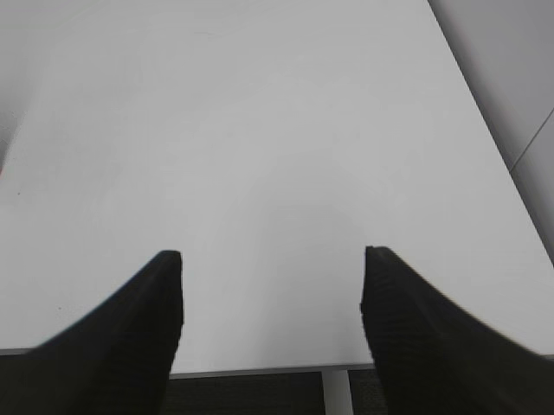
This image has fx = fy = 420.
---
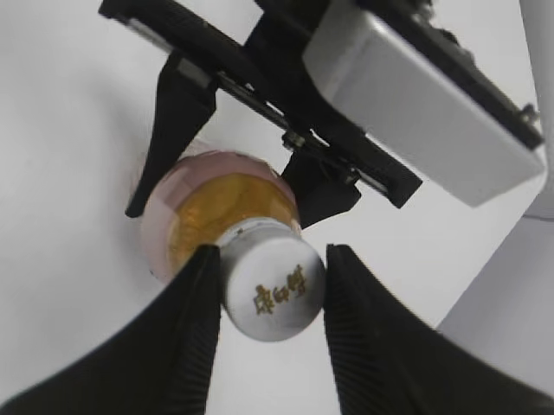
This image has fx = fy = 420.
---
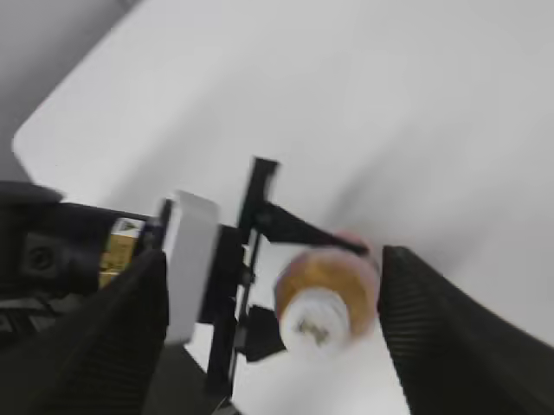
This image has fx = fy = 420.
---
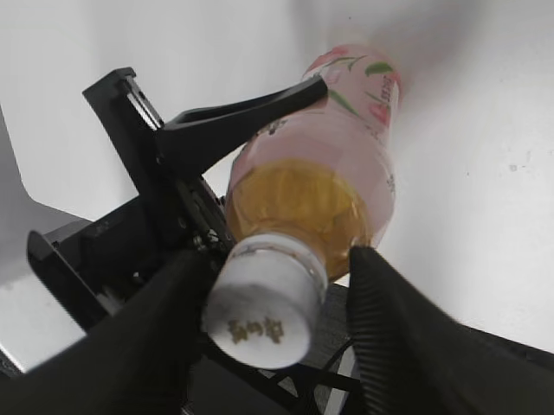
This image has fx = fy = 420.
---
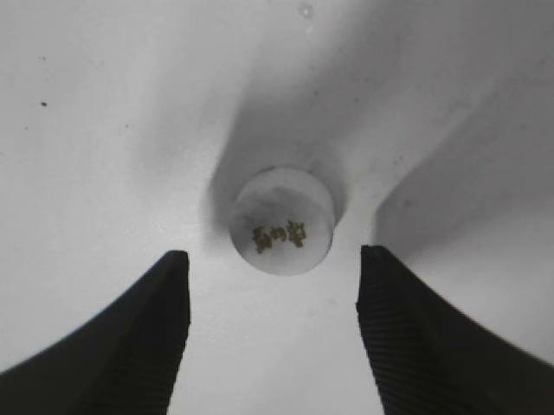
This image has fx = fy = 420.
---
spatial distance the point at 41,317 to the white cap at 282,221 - 0.114 m
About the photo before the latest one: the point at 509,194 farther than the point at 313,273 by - 0.158 m
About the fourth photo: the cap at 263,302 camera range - 0.102 m
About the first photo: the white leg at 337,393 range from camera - 0.933 m
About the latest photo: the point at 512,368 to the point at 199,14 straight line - 0.092 m
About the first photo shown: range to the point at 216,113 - 0.481 m
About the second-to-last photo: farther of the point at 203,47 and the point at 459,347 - the point at 203,47
